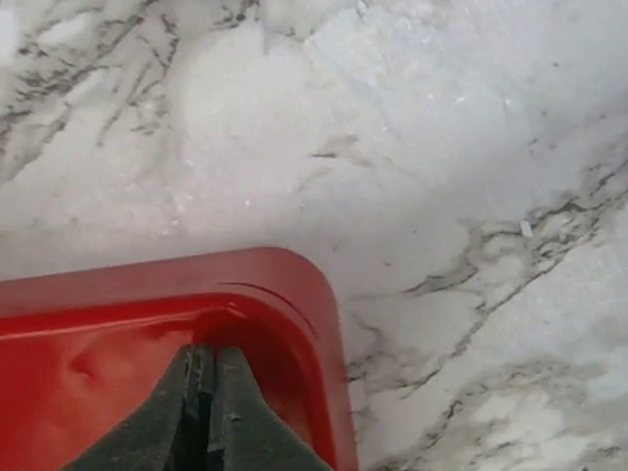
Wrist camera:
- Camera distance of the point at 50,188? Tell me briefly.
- I'd say 21.6 centimeters.
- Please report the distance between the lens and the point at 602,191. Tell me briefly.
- Roughly 20.2 centimeters from the viewpoint.
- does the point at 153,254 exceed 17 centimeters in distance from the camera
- yes
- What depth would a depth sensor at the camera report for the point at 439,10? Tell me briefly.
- Approximately 19.9 centimeters.
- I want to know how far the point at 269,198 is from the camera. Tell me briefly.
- About 21.0 centimeters from the camera.
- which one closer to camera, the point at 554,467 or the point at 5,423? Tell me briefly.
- Pretty sure it's the point at 5,423.
